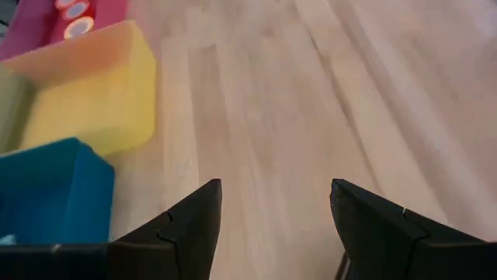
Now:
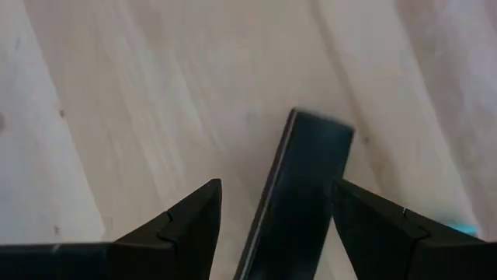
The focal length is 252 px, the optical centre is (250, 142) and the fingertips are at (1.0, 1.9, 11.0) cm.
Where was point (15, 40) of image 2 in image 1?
[185, 164]
